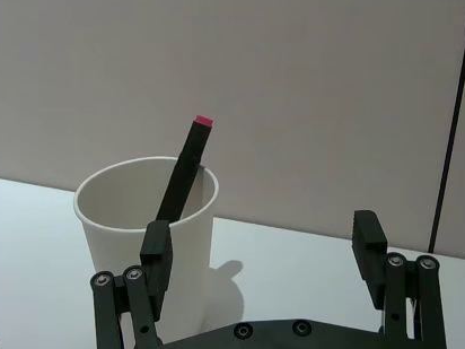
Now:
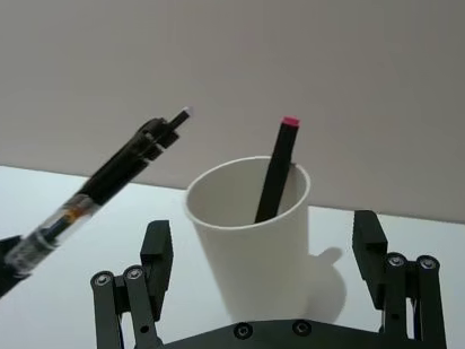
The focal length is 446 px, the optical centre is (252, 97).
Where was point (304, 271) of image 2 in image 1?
[202, 284]
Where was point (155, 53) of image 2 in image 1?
[57, 34]
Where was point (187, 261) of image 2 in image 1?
[68, 270]
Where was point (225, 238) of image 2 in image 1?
[118, 243]
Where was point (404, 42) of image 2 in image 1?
[326, 53]
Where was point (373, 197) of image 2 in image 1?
[277, 210]
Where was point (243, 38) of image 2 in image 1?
[160, 30]
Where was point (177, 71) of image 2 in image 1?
[81, 57]
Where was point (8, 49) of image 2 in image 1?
out of view
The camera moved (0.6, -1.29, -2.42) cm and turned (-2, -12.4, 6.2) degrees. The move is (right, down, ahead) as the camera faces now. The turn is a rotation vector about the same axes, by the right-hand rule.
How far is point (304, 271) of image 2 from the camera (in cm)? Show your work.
In image 1: (202, 284)
Lens distortion: small
Without the rotation = (202, 284) rotated by (2, 12.4, -6.2) degrees = (318, 266)
Shift in x = 318 - 304 = 14 px
Pixels from centre = 318 - 252 = 66 px
Depth = (focal length · move right - pixels from centre · move ahead) / shift = (446 · 0.6 - 66 · (-2.42)) / 14 = (267.6 - (-159.72)) / 14 = 427.32 / 14 = 30.5 cm
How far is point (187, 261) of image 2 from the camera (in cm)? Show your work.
In image 1: (68, 270)
Lens distortion: small
Without the rotation = (68, 270) rotated by (2, 12.4, -6.2) degrees = (192, 256)
Shift in x = 192 - 187 = 5 px, too small to triangulate
Estimated depth ≈ 41.5 cm
